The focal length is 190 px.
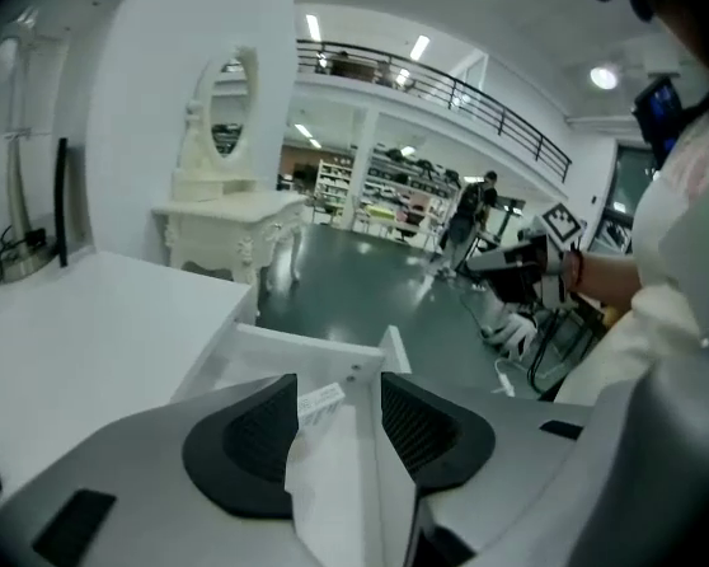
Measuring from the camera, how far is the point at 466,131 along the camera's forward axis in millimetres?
2612

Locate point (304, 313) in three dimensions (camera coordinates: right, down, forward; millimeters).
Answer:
(-355, 214, 1319)

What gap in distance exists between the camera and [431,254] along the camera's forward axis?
3.560 metres

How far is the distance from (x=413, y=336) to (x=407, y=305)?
16.17 inches

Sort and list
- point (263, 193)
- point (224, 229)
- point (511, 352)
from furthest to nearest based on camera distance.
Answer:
point (511, 352) > point (263, 193) > point (224, 229)

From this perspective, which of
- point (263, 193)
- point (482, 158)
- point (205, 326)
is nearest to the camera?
point (205, 326)

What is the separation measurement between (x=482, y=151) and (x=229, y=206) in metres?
4.187

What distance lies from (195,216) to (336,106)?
12.076 feet

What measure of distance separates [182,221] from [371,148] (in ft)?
11.228

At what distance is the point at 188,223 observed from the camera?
523 mm

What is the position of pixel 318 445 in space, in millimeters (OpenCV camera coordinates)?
(-41, 201, 193)

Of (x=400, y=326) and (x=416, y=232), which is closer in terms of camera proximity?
(x=400, y=326)

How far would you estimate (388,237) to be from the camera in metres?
4.153

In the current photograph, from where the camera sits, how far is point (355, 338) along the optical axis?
1.227 m

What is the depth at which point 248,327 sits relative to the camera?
0.240 metres

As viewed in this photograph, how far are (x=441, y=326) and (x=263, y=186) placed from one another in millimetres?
1752

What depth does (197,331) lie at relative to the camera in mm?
156

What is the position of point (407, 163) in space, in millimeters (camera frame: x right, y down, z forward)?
(1012, -2230, 3167)

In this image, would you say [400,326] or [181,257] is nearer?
[181,257]

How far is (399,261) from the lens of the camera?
2774mm

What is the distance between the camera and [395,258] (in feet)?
9.290

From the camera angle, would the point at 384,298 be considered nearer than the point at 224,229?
No

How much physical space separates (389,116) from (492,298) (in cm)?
334.5
